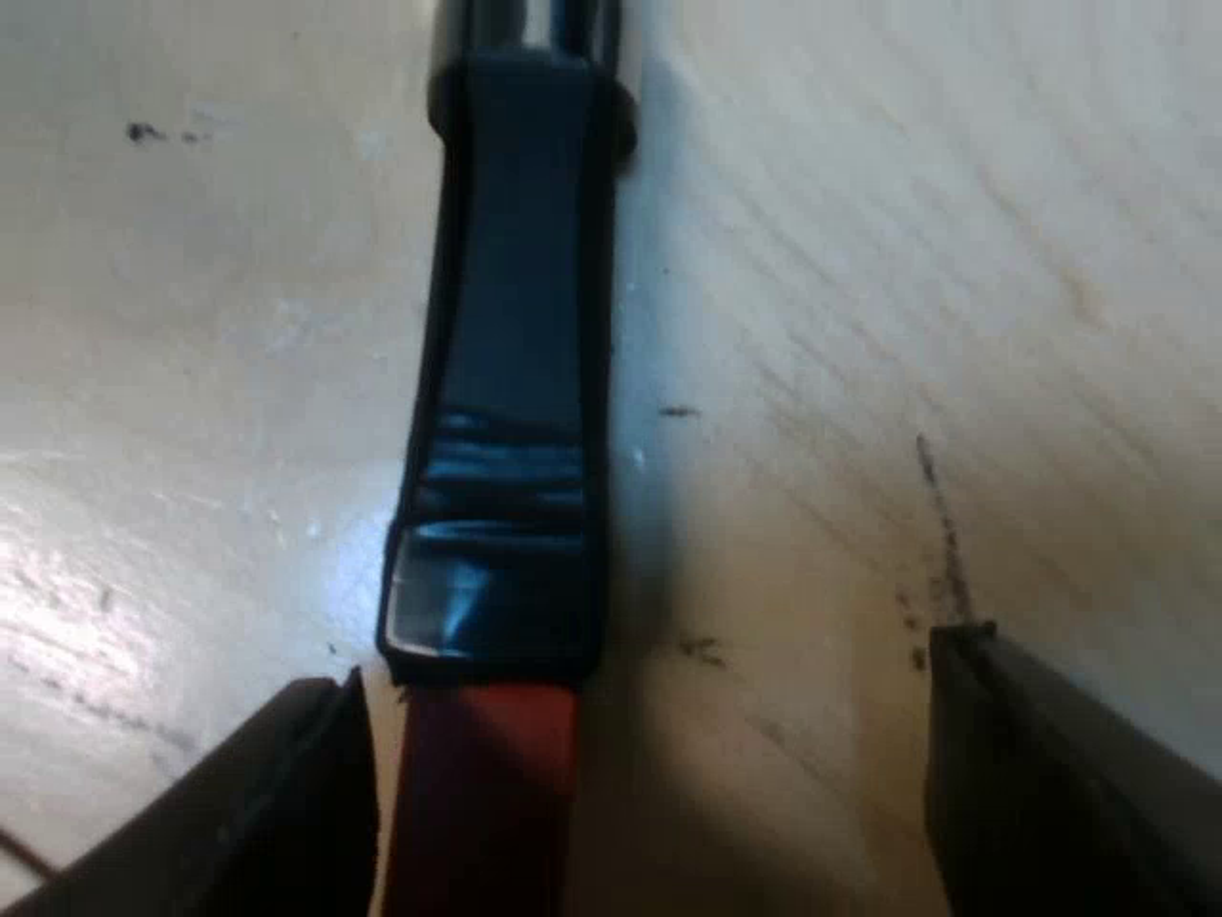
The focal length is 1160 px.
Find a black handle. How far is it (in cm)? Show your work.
Position in the image: (493, 583)
Opposite edges: (485, 679), (545, 53)
Size in the image = sqrt((545 - 485)**2 + (679 - 53)**2) = 629 px
Real size ~ 7.1 cm
Depth = focal length * real size / size in the image = 1160 * 7.1 / 629 = 13.1 cm
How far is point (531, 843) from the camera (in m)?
0.124
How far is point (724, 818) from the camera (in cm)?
15.5
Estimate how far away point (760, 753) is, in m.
0.156
